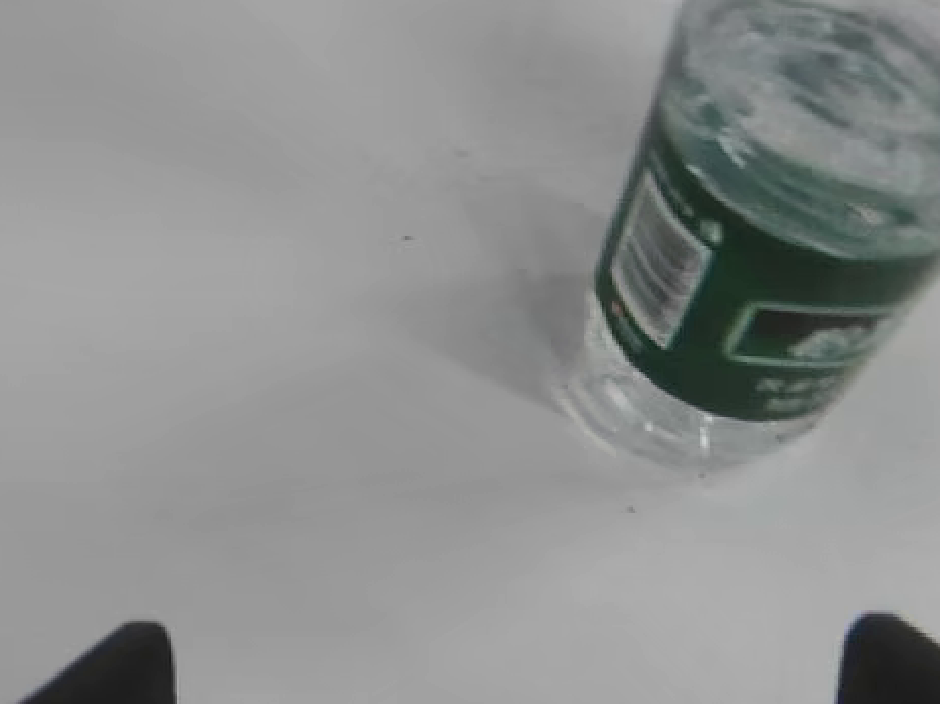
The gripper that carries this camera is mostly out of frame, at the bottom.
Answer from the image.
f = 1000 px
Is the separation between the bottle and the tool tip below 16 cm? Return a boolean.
true
